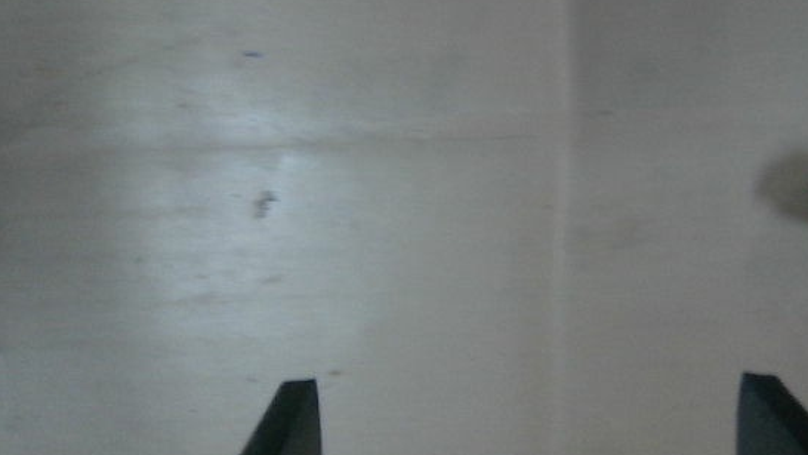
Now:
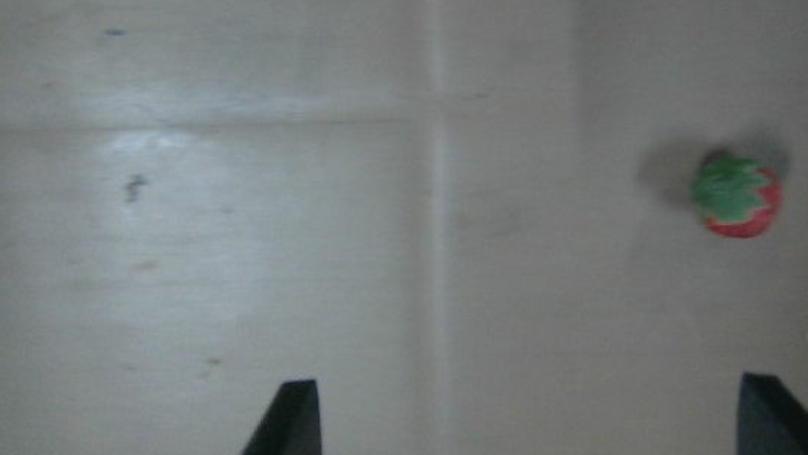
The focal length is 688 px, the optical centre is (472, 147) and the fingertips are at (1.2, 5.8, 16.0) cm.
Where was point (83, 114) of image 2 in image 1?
[217, 133]
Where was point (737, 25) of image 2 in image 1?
out of view
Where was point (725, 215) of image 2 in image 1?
out of view
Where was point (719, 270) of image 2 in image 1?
out of view
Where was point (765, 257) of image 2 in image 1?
out of view
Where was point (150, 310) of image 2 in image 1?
[275, 323]
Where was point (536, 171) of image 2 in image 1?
[658, 184]
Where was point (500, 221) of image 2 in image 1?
[621, 234]
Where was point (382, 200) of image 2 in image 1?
[506, 214]
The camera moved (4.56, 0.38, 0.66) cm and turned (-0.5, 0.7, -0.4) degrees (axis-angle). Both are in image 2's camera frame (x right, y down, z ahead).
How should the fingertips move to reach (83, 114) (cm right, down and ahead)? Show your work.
Match in image 1: (217, 133)
Lens distortion: small
Corrected for the turn = (217, 133) rotated by (0.5, -0.7, 0.4) degrees = (207, 125)
Shift in x = 207 - 83 = 124 px
Pixels from centre = 207 - 472 = -265 px
Depth = (focal length · move right - pixels from centre · move ahead) / shift = (688 · 4.56 - (-265) · 0.66) / 124 = (3137.28 - (-174.9)) / 124 = 3312.18 / 124 = 26.7 cm
Right of the camera = (x - centre x) · depth / focal length = (83 - 472) · 26.7 / 688 = -15.1 cm
Down from the camera = (y - centre y) · depth / focal length = (114 - 147) · 26.7 / 688 = -1.3 cm
Offset = (right, down, depth) - fingertips = (-15.1, -1.3, 26.7) - (1.2, 5.8, 16.0) = (-16.3, -7.1, 10.7) cm
Would closing now pinch that exact spot? no
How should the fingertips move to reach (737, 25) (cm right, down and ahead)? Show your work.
Match in image 1: out of view, so can't triangulate
Depth ≈ 25.6 cm
Right of the camera = (x - centre x) · depth / focal length = (737 - 472) · 25.6 / 688 = 9.9 cm
Down from the camera = (y - centre y) · depth / focal length = (25 - 147) · 25.6 / 688 = -4.5 cm
Offset = (right, down, depth) - fingertips = (9.9, -4.5, 25.6) - (1.2, 5.8, 16.0) = (8.7, -10.3, 9.6) cm
Would closing now pinch that exact spot? no
